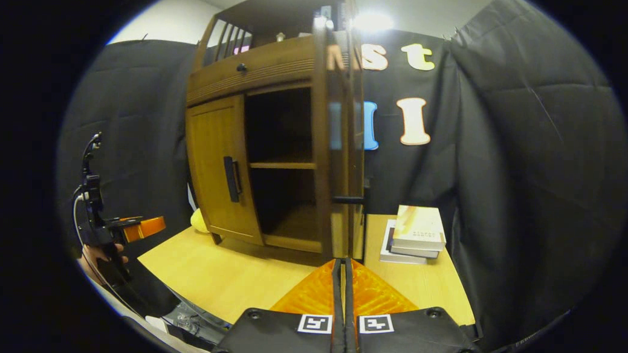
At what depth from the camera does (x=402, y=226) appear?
56.8 cm

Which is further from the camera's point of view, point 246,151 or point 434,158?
point 434,158

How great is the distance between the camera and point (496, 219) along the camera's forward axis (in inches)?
20.41

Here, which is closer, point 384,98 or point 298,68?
point 298,68

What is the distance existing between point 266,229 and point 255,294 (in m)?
0.247

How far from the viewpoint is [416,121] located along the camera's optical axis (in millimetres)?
893

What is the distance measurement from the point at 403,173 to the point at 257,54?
3.018ft

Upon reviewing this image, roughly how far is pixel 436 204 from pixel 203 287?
1150 mm

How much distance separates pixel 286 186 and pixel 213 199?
1.152 ft

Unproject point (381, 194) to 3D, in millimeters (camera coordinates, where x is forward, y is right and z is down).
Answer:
(1027, 372, 113)

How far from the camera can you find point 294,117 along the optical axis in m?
0.755

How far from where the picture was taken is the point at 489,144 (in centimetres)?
58.5

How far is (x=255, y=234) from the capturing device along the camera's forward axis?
1.855ft

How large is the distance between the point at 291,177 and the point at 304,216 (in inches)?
8.52

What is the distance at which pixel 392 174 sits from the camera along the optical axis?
987 mm

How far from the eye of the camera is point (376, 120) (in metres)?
0.974

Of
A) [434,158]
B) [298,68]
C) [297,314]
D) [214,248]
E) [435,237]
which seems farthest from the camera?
[434,158]

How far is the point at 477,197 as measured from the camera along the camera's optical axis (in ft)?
2.129

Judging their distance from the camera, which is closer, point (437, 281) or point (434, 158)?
point (437, 281)

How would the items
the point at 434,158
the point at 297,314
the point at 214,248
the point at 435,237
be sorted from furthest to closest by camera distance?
the point at 434,158 > the point at 214,248 > the point at 435,237 > the point at 297,314

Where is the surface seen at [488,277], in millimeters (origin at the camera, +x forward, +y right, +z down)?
(464, 740, 512)

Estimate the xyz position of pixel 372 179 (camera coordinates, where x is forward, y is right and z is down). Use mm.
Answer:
(1033, 323, 17)

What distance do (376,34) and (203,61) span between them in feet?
3.355
